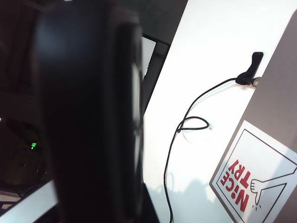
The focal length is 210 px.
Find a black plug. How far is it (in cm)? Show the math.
Position in the image: (248, 71)
Endpoints: (242, 85), (256, 52)
Size in pixels = √((256 − 242)² + (85 − 52)²) = 36 px
Physical size ≈ 4.7 cm
Distance = focal length × physical size ÷ size in pixels = 210 × 4.7 ÷ 36 = 27.4 cm
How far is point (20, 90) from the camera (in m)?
3.685
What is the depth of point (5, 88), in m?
3.606
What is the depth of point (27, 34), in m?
3.626
